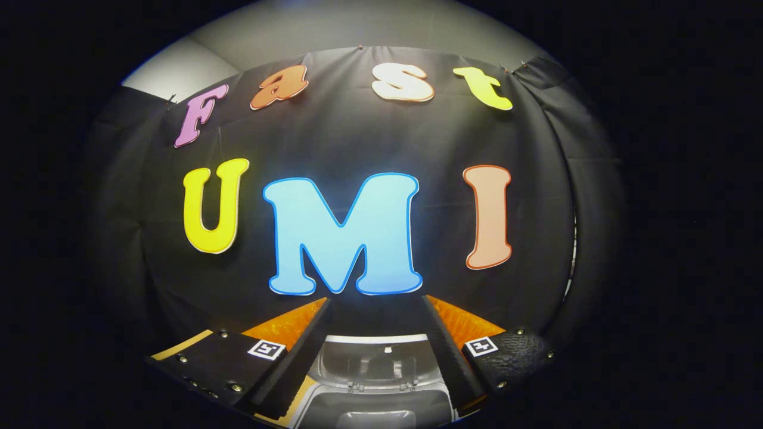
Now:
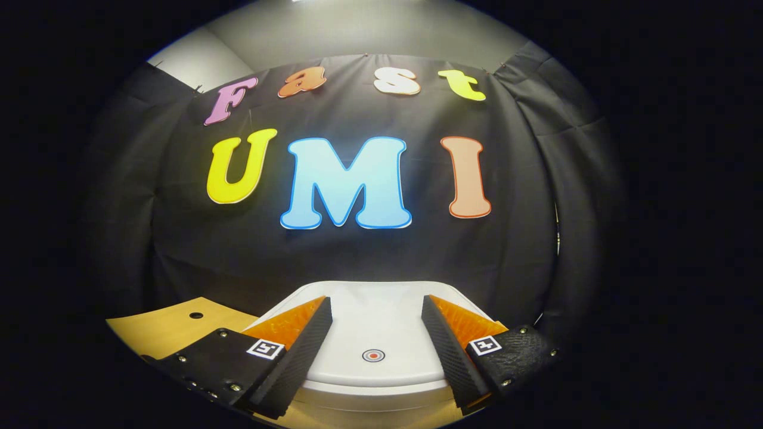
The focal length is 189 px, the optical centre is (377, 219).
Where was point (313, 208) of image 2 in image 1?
[305, 274]
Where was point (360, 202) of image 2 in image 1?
[360, 267]
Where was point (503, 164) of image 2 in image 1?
[530, 197]
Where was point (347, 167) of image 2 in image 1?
[341, 221]
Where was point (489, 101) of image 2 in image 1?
[515, 110]
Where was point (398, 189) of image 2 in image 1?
[407, 248]
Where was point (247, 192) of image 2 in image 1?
[226, 243]
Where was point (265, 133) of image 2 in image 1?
[236, 165]
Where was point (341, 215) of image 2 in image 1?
[339, 282]
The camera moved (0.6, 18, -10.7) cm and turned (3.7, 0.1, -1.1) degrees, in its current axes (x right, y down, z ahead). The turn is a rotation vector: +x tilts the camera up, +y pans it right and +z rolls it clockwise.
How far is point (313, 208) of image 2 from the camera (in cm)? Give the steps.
In image 1: (305, 274)
Lens distortion: too large to triangulate
Depth by eye ~ 46.8 cm
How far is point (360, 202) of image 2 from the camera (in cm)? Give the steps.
In image 1: (360, 267)
Lens distortion: too large to triangulate
Depth by eye ~ 47.5 cm
